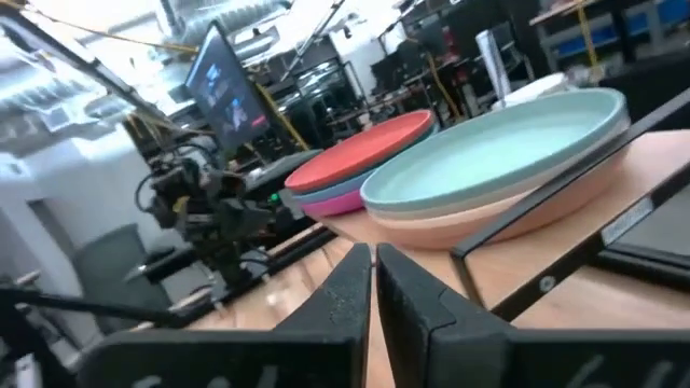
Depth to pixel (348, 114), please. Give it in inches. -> 189.7
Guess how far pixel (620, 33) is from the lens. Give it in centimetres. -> 327.8
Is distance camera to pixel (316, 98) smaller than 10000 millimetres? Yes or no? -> yes
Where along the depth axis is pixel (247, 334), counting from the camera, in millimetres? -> 35
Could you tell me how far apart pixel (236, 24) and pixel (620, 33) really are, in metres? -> 4.097
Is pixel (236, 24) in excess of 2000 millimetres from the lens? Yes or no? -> yes
